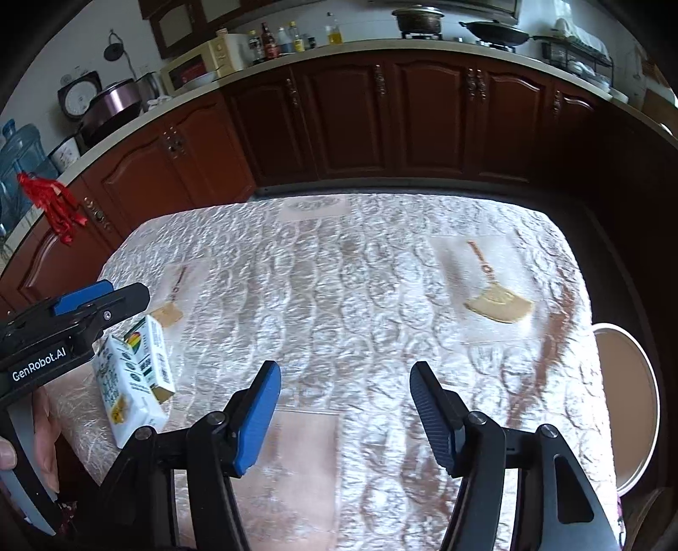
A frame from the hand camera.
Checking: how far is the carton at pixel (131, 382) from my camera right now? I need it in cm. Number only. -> 16.4
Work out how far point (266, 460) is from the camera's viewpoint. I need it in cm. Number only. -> 16.9
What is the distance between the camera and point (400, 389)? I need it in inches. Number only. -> 7.4
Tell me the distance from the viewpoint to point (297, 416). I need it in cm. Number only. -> 18.8
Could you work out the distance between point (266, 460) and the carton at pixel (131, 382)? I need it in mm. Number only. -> 133
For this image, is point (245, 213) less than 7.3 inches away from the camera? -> No
